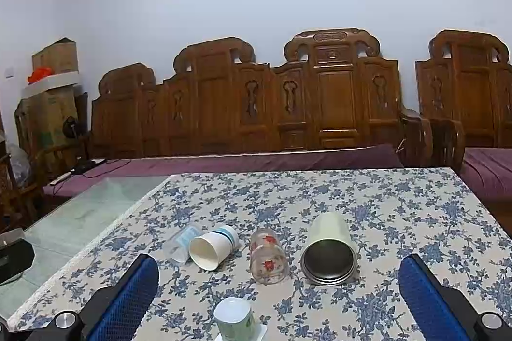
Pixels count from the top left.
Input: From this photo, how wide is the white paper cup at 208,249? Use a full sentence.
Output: In reality, the white paper cup at 208,249 is 6.1 cm wide.
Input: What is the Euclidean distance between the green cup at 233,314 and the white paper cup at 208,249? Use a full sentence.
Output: The distance of the green cup at 233,314 from the white paper cup at 208,249 is about 19.3 cm.
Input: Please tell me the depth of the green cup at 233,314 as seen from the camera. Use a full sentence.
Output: The distance between the lens and the green cup at 233,314 is 34.9 cm.
